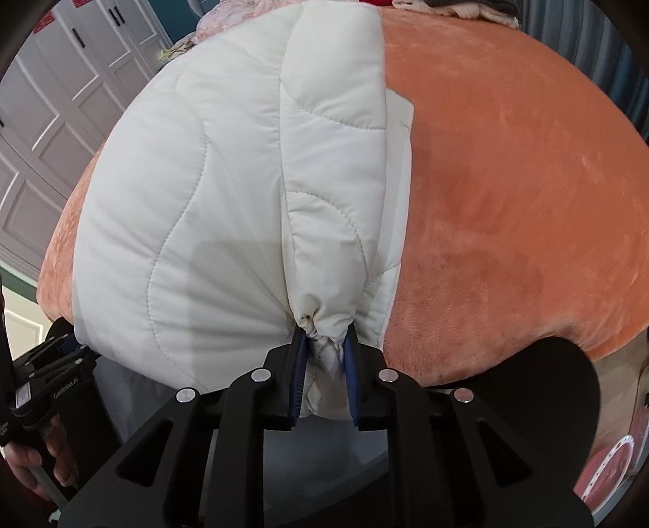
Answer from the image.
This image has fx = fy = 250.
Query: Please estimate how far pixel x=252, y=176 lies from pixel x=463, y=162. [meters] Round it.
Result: approx 0.18 meters
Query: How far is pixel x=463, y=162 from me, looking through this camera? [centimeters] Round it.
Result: I'd say 18 centimeters.
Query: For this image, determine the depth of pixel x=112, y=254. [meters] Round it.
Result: 0.10 meters, roughly.
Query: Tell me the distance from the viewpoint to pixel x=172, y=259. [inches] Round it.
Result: It's roughly 4 inches from the lens.
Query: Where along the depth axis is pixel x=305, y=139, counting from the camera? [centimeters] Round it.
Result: The depth is 10 centimeters.
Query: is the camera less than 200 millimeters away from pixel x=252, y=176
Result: Yes.
